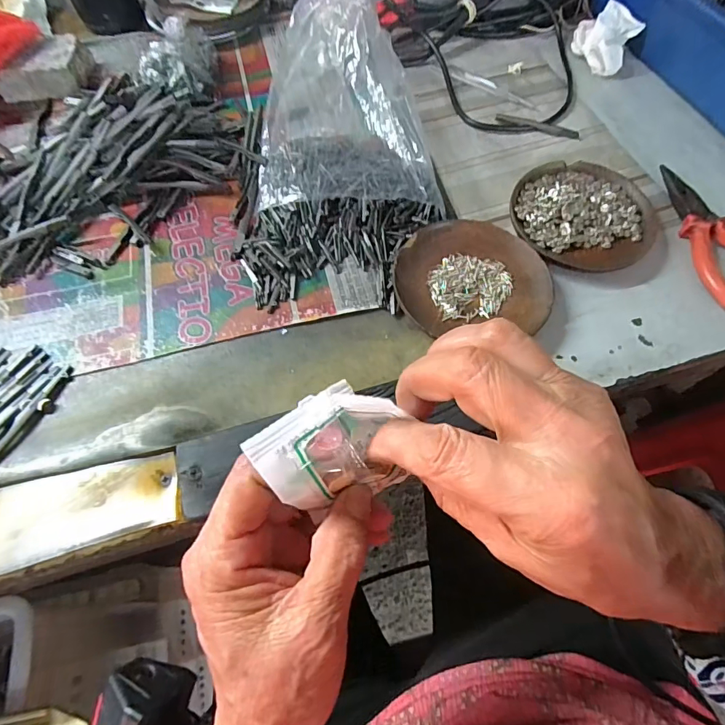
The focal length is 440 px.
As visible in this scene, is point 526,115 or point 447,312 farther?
point 526,115

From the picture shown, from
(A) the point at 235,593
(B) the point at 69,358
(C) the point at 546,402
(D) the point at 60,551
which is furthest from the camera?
(B) the point at 69,358

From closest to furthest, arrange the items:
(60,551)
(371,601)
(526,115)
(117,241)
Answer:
(60,551), (117,241), (526,115), (371,601)

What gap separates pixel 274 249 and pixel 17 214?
0.696ft

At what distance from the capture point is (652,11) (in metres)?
0.432

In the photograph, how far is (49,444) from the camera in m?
0.288

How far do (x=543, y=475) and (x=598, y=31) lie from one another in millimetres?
492

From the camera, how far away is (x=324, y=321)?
0.328 metres

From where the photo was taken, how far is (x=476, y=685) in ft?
0.963

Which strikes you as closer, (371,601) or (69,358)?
(69,358)

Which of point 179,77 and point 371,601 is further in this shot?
point 371,601

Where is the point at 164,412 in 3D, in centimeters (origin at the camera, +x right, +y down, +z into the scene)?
(-12.9, 3.3, 29.7)

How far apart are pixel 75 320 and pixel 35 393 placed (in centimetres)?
6.2

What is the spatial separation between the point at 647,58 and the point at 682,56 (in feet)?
0.142

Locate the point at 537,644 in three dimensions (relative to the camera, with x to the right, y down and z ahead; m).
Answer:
(0.141, 0.227, 0.353)

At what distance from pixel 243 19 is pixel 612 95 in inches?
15.90

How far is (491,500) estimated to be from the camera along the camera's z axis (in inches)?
5.34

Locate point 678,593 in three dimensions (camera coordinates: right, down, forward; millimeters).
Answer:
(113, 82, 153)

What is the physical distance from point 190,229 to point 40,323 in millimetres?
129

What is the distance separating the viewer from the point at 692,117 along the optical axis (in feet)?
1.398

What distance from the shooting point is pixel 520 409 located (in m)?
0.141

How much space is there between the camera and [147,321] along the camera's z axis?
0.333 metres

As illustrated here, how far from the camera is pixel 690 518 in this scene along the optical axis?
0.169 metres
